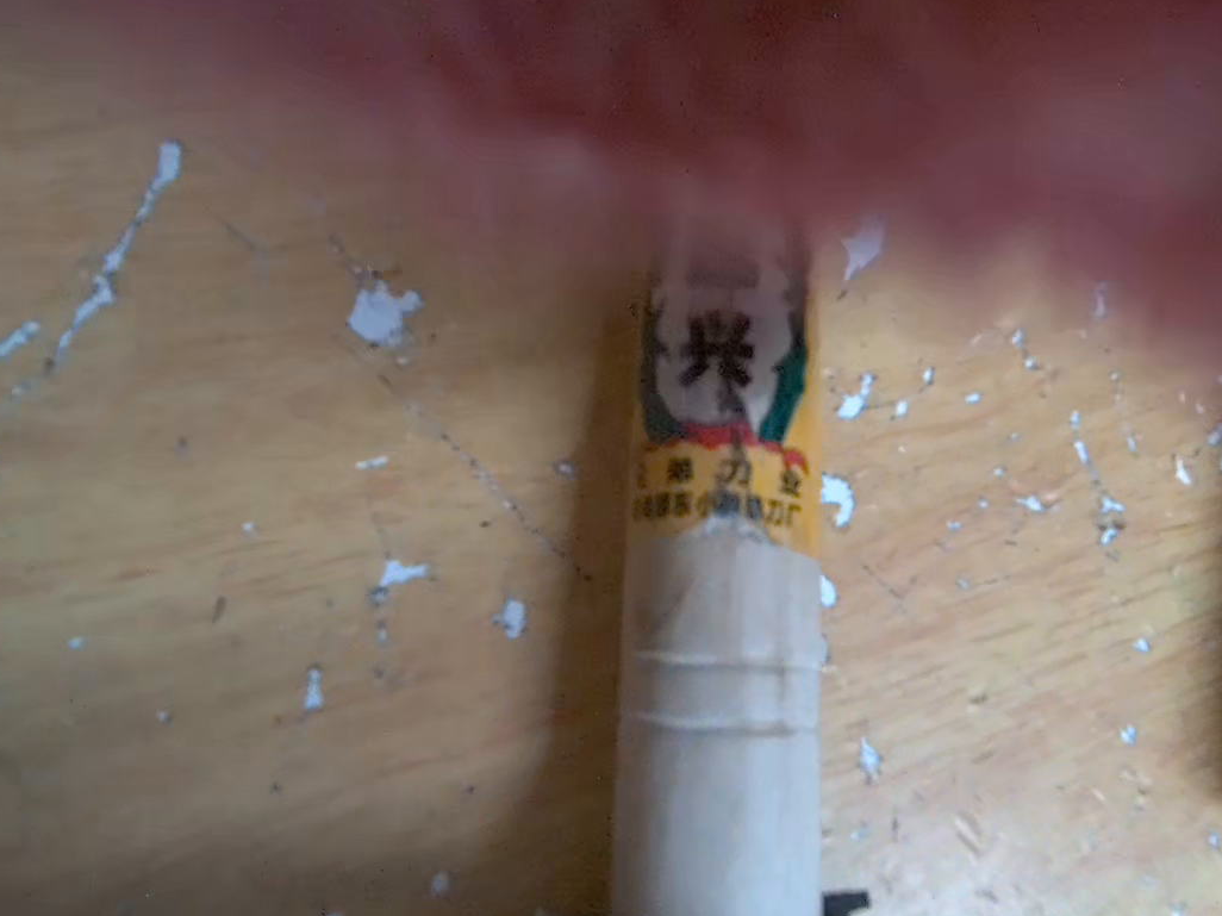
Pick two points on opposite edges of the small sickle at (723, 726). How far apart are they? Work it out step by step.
Actual size ~ 2.2 cm
Opposite edges: (619, 728), (817, 726)
Apparent size = sqrt((817 - 619)**2 + (728 - 726)**2) = 198 px
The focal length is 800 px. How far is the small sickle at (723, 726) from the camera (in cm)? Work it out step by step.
Distance from the camera = focal length * actual size / apparent size = 800 * 2.2 / 198 = 8.9 cm
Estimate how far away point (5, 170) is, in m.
0.096
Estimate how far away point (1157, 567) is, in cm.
12.8
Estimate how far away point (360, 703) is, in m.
0.097
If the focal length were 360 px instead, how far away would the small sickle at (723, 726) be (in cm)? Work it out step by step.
Distance from the camera = focal length * actual size / apparent size = 360 * 2.2 / 198 = 4.0 cm
